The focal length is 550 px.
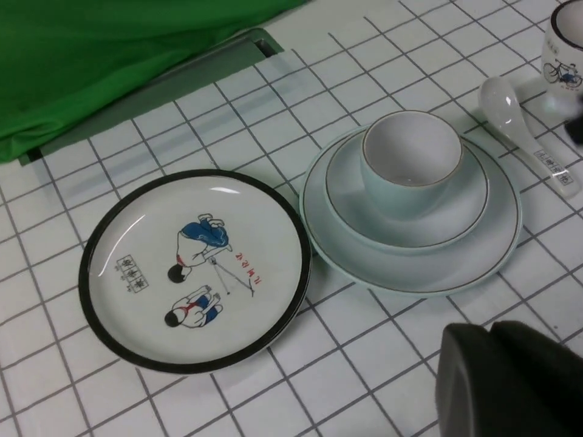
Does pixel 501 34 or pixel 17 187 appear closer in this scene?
pixel 17 187

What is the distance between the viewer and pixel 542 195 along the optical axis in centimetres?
49.0

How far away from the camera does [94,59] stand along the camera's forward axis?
1.814 feet

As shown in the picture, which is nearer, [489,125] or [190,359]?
[190,359]

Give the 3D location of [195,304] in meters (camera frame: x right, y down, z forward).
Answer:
(-0.077, 0.069, 0.439)

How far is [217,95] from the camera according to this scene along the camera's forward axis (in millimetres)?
574

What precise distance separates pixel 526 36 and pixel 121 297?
1.623 feet

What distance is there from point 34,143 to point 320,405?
0.375 meters

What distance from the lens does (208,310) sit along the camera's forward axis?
1.428 ft

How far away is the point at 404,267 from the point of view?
44.6cm

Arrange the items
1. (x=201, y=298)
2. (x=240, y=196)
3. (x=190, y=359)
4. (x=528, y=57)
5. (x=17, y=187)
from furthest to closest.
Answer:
(x=528, y=57)
(x=17, y=187)
(x=240, y=196)
(x=201, y=298)
(x=190, y=359)

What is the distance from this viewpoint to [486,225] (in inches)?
18.25

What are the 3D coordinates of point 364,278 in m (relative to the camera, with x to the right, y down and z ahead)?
(0.057, 0.047, 0.433)

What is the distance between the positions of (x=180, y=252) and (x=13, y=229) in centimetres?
16.1

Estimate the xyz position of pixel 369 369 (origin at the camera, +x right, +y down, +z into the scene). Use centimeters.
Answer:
(5.8, 11.3, 41.1)

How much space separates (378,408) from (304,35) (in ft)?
1.356

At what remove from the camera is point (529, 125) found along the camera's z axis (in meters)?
0.535

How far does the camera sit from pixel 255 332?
419 millimetres

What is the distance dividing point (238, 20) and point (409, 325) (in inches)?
15.30

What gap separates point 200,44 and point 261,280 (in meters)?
0.299

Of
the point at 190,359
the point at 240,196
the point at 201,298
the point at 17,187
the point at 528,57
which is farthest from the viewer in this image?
the point at 528,57

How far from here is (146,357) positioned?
1.309 ft

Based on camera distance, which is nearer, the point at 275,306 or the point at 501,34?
the point at 275,306
